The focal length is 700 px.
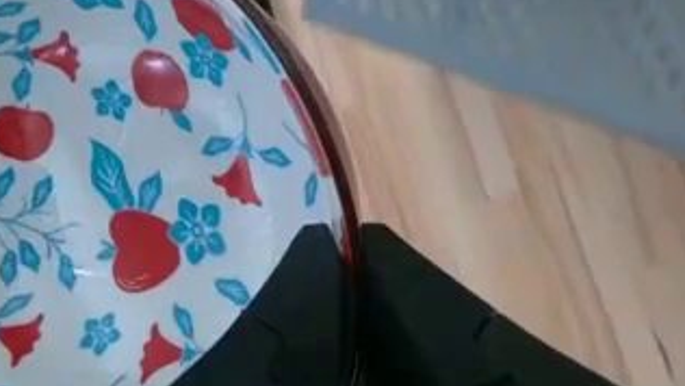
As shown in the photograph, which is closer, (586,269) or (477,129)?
(586,269)

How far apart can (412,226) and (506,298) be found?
3.21 inches

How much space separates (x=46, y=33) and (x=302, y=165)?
6.2 centimetres

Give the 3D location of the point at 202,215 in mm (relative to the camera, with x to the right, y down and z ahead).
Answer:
(-28, 4, 140)

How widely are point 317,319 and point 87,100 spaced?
0.092 meters

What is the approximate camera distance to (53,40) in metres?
0.139

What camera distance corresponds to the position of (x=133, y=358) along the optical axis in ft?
0.475

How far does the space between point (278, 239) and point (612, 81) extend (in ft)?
0.670

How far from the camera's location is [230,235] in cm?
13.8

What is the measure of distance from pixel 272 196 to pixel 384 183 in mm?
396

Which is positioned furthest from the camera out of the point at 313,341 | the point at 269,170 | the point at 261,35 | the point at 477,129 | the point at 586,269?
the point at 477,129

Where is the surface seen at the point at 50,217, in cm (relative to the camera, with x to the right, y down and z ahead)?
(-6.4, 0.6, 15.0)

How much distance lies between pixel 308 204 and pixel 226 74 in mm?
29

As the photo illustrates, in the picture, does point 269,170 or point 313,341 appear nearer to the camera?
point 313,341

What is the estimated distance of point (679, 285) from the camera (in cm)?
41.2

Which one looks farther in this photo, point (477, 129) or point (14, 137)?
point (477, 129)

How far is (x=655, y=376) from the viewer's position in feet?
1.377

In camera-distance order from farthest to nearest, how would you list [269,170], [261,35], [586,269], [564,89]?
1. [586,269]
2. [564,89]
3. [269,170]
4. [261,35]

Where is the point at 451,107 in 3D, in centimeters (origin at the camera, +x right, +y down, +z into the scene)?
(7.5, -6.0, 49.4)

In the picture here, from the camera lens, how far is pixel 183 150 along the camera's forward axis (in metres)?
0.140

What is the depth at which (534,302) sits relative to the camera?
460 mm

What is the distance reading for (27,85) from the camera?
0.473 ft

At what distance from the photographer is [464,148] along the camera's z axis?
1.600 ft
